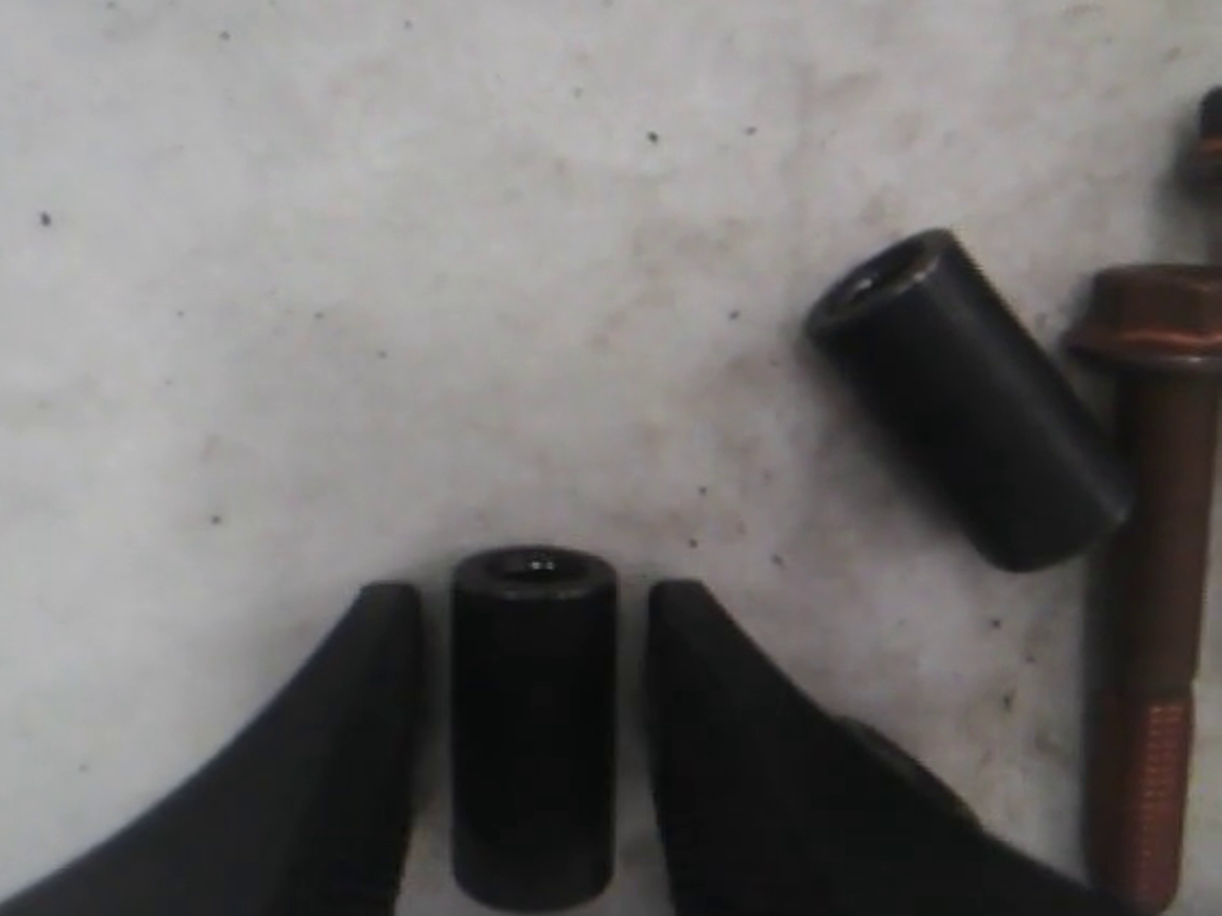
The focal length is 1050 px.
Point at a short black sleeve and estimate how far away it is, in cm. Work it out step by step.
Position in the image: (535, 761)
Edges: (451, 729), (615, 729)
Span in pixels = 615 - 451 = 164 px
Physical span ≈ 1.7 cm
Distance = focal length × physical span / span in pixels = 1050 × 1.7 / 164 = 10.9 cm
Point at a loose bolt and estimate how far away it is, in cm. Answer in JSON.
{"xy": [1143, 587], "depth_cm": 11.4}
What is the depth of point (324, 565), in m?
0.121
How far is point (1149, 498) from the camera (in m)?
0.112
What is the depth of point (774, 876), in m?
0.070
